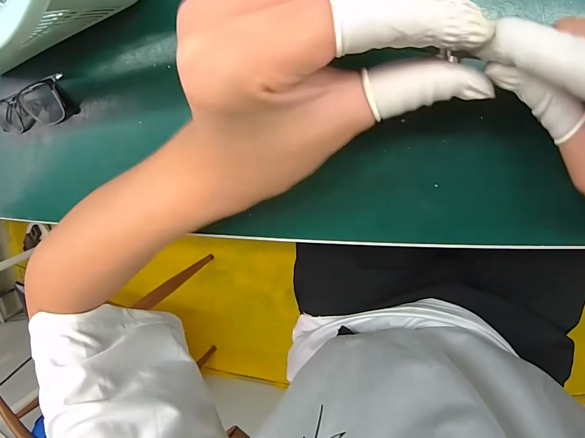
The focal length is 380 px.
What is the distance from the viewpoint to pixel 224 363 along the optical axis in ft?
4.720

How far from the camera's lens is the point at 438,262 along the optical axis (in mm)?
438

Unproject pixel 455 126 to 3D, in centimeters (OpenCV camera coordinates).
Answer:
(8.5, -4.8, 18.2)

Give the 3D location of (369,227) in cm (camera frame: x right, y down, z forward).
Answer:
(4.3, 0.5, 21.0)

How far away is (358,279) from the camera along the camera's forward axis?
18.28 inches

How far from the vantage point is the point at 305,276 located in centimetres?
51.8

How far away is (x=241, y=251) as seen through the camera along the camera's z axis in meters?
1.261

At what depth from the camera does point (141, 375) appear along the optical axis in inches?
10.28

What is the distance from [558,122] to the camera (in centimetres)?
11.3

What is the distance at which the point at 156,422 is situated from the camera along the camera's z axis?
0.227 meters

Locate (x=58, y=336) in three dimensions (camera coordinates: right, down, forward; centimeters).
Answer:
(-17.8, 9.1, 24.2)

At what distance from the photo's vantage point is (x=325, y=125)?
0.129 meters
